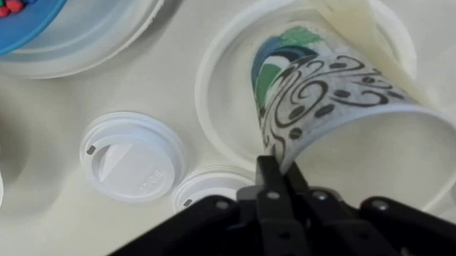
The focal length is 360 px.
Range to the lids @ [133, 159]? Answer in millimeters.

The camera is 297 mm from the lids @ [133, 159].

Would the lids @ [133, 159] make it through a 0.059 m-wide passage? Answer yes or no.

No.

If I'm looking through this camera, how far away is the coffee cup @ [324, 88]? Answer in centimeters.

Approximately 15.6 cm.

